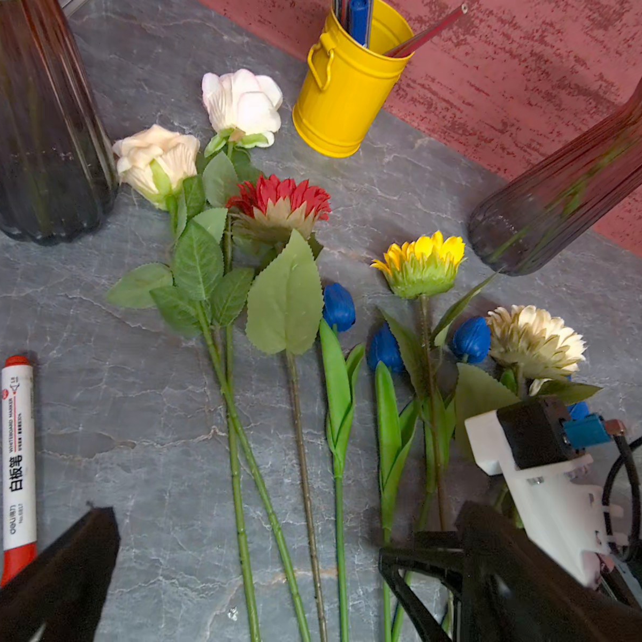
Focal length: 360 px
side shift to align with the stem at column 291, row 359	Right: 0.002 m
the marker at column 16, row 375 offset from the gripper tips along pointing direction	0.127 m
the marker at column 16, row 375 left or right of hand	Left
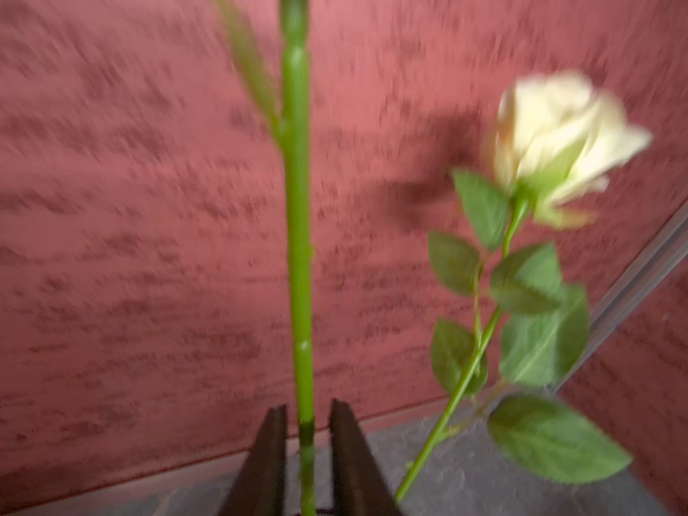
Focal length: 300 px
side shift to align with the stem at column 293, row 151	Left: 0.003 m
the cream rose at column 562, row 136 offset from the gripper tips along pointing direction	0.098 m
the cream rose at column 562, row 136 left or right of hand	Right
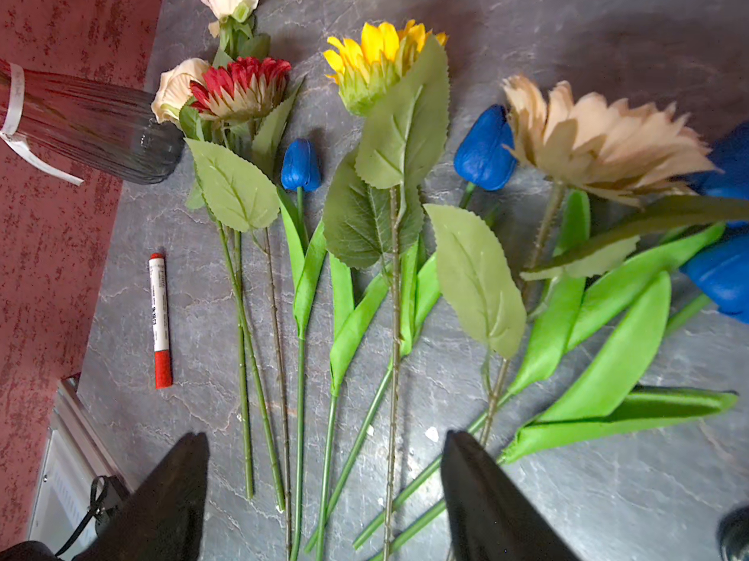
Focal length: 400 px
side shift to align with the tulip stem at column 699, row 304	Right: 0.170 m
the tulip stem at column 699, row 304 offset from the gripper tips along pointing direction	0.085 m
the marker at column 162, row 363 left or right of hand	Left
